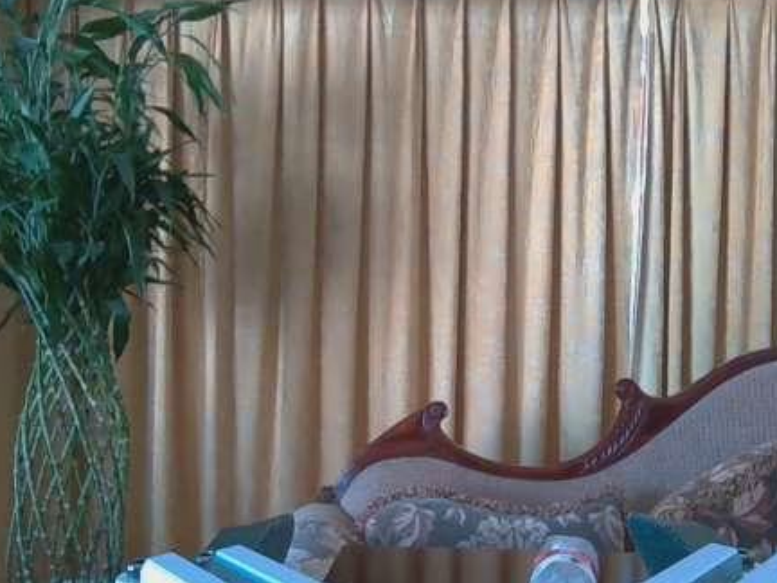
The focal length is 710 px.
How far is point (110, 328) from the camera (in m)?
2.169
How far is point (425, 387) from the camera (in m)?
2.627
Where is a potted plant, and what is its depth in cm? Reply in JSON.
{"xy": [67, 193], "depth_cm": 181.1}
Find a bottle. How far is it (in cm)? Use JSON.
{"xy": [565, 562], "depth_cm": 69.8}
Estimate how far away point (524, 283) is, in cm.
259.0
